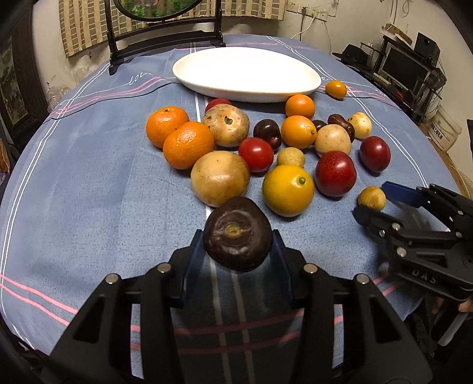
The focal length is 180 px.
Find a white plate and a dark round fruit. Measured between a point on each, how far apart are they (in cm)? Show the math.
White plate: pixel (239, 73), depth ≈ 28.5 cm
Dark round fruit: pixel (237, 229), depth ≈ 10.8 cm
Gap across the image ≈ 23.2 cm
Depth gap = 28.5 - 10.8 = 17.7 cm
Total distance = √(gap across the image² + depth gap²) = √(23.2² + 17.7²) = 29.2 cm
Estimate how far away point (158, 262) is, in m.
0.11
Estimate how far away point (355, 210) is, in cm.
13.6
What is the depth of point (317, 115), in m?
0.23
